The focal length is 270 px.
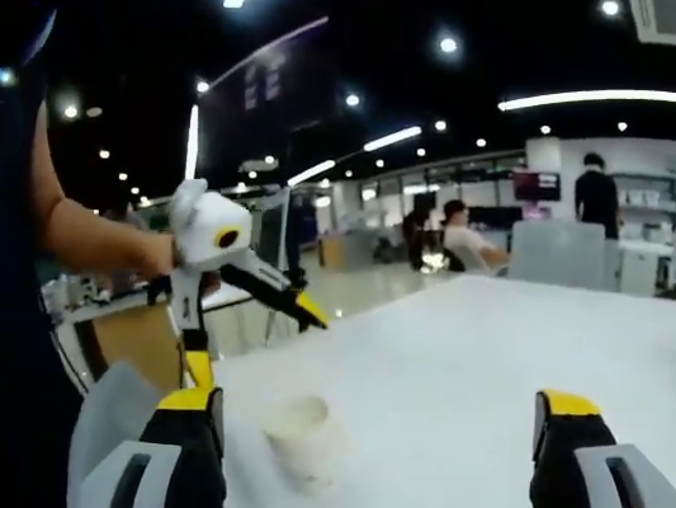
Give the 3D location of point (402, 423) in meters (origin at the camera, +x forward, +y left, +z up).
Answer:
(0.325, -0.087, -0.245)

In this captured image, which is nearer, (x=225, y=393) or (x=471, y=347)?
(x=225, y=393)

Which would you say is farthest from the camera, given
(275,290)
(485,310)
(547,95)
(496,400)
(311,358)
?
(547,95)

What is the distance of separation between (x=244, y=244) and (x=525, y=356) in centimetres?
54.0

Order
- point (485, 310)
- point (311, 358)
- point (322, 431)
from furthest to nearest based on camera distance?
point (485, 310)
point (311, 358)
point (322, 431)

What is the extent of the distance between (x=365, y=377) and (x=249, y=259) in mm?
327

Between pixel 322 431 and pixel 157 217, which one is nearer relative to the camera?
pixel 322 431

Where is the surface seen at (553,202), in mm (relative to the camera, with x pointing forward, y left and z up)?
(2247, -2356, 637)

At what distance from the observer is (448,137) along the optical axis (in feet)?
16.916

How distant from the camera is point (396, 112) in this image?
3946 millimetres

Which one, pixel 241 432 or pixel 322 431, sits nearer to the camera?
pixel 322 431

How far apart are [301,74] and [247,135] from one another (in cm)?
23.6

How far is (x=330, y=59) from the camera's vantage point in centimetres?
53.4

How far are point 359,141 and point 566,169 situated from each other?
4.106 meters

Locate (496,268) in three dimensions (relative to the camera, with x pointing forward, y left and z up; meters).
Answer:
(1.946, -1.303, -0.105)

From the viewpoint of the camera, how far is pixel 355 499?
20.2cm

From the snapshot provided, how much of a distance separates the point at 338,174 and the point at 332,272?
213.2 cm

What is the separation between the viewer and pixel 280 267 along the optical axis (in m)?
0.674

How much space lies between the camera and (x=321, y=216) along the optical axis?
5.840m

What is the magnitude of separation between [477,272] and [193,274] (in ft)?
7.589

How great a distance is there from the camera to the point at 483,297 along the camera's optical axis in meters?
0.817

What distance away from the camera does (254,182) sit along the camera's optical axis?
6.091 m

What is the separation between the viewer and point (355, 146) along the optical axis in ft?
17.670
